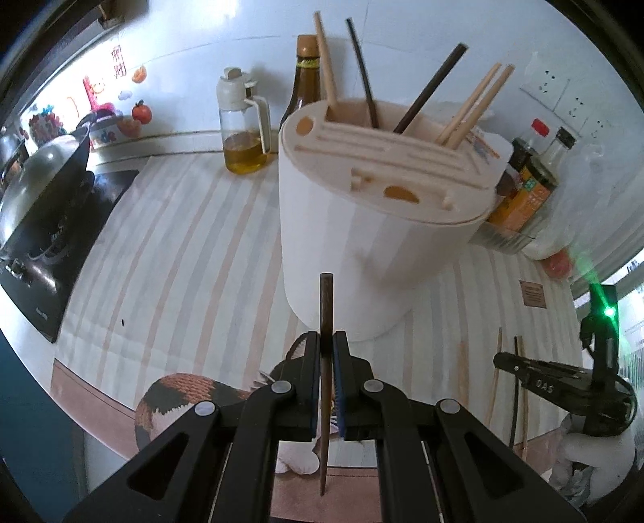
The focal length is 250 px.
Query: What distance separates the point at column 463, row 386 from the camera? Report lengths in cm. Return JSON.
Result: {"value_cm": 25.2}
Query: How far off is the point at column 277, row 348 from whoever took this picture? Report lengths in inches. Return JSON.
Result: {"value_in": 10.4}
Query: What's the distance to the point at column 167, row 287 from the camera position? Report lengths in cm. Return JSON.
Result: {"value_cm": 28.3}
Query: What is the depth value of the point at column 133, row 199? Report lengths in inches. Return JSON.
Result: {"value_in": 13.9}
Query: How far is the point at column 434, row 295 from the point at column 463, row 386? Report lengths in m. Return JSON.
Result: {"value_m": 0.128}
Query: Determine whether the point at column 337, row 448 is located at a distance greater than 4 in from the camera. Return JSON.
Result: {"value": true}
